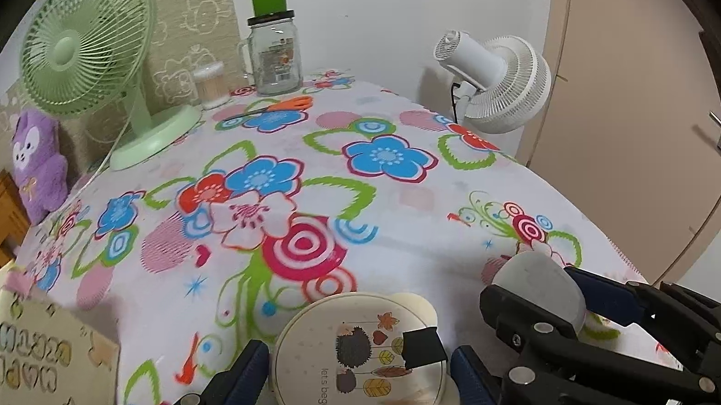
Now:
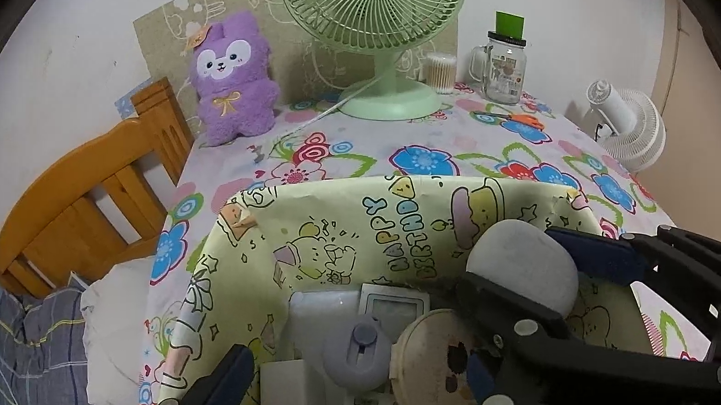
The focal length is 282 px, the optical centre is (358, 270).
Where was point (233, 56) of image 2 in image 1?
[28, 145]
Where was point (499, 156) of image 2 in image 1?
[198, 171]
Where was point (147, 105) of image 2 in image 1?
out of view
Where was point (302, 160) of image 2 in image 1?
[59, 235]
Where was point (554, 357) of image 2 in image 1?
on the gripper
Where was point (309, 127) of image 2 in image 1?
[81, 194]
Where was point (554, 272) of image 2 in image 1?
moved
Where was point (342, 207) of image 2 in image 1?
out of view
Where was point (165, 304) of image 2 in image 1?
out of view
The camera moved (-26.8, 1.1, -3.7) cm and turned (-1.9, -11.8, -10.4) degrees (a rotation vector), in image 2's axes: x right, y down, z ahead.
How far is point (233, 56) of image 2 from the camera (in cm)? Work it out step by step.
In image 1: (28, 145)
Lens distortion: too large to triangulate
Estimated depth ≈ 29.3 cm
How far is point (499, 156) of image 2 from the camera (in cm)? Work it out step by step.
In image 1: (198, 171)
Lens distortion: too large to triangulate
Estimated depth ≈ 30.0 cm
